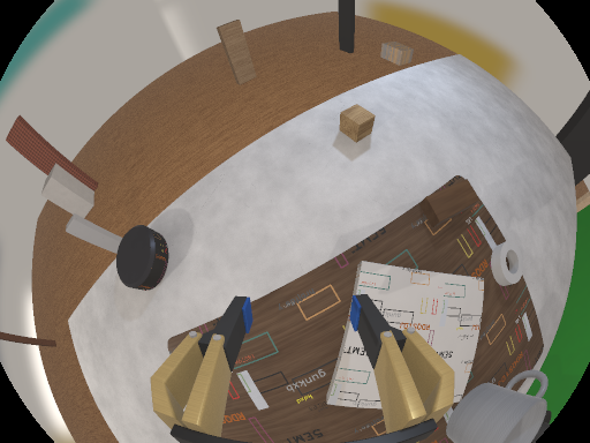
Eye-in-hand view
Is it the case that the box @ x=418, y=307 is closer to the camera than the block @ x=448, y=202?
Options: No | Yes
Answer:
Yes
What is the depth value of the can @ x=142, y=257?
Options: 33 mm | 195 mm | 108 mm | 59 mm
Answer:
195 mm
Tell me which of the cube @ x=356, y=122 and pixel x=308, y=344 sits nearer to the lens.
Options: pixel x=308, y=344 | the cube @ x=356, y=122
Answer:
pixel x=308, y=344
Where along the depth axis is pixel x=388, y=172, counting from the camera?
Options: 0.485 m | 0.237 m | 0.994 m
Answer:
0.237 m
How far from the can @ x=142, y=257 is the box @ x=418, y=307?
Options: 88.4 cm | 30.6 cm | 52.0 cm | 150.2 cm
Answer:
30.6 cm
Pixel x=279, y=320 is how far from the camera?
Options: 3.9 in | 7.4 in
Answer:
7.4 in
